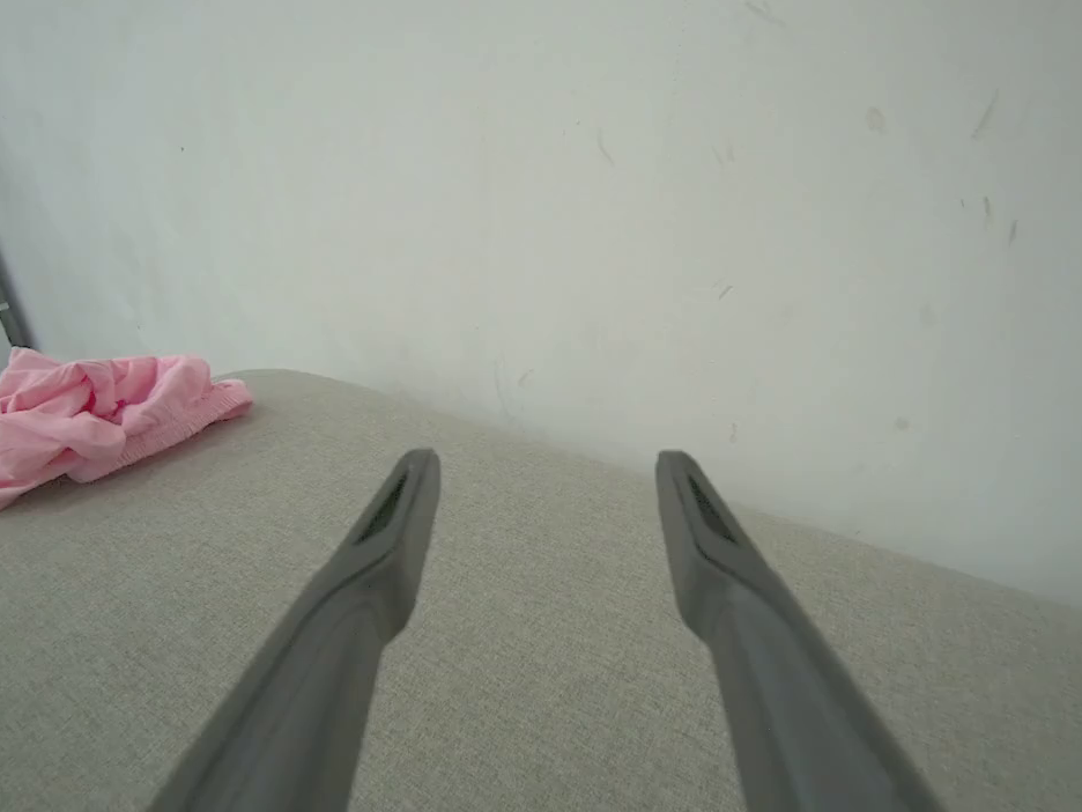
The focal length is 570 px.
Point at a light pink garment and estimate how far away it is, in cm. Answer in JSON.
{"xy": [76, 416], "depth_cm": 39.4}
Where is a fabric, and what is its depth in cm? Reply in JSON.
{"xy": [36, 640], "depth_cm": 28.0}
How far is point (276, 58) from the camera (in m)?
0.613
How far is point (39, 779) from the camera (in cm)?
21.9
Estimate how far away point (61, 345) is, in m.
1.344
